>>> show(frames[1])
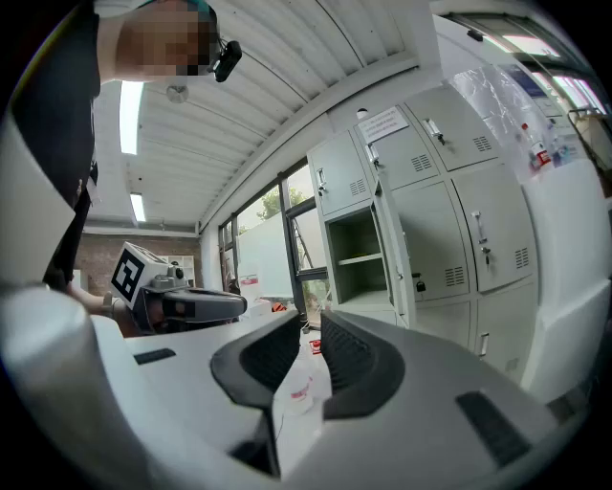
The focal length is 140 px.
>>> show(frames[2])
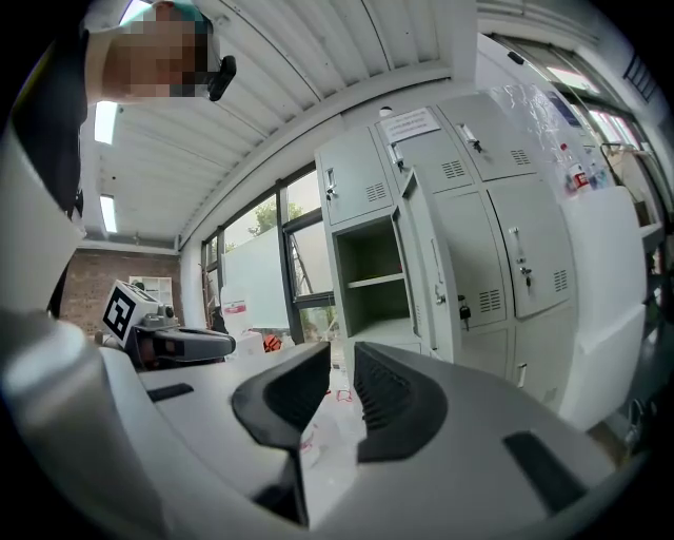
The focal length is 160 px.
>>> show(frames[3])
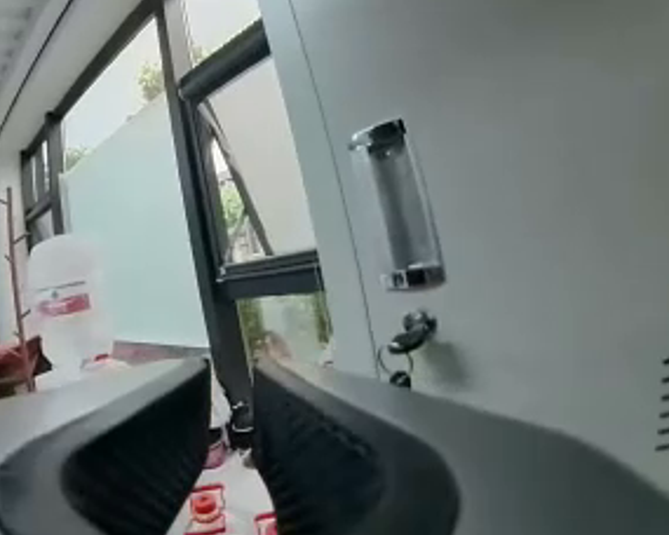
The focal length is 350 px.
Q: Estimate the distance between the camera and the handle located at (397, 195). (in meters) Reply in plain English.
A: Looks like 0.23 m.
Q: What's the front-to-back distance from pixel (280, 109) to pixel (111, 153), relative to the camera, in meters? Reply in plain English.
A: by 0.56 m
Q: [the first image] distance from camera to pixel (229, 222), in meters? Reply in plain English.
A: Depth: 3.36 m.
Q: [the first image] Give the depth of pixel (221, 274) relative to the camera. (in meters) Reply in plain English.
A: I'd say 3.53 m.
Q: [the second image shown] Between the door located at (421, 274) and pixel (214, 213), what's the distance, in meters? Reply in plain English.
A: Approximately 3.07 m.
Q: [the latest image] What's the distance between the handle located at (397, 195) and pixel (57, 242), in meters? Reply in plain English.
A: I'd say 1.22 m.
